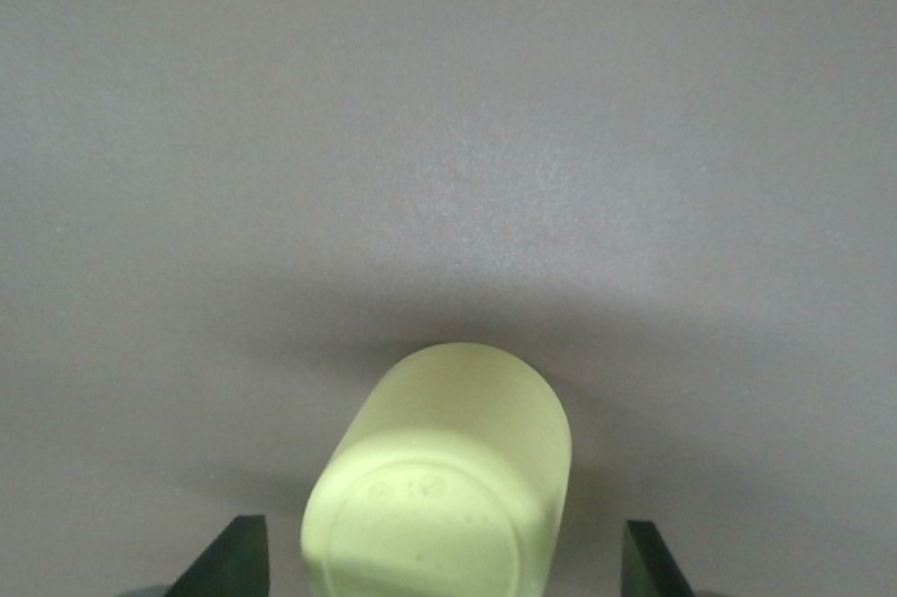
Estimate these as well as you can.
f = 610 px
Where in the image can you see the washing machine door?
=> no washing machine door in view
Locate the inverted yellow cup with one point.
=> 442,526
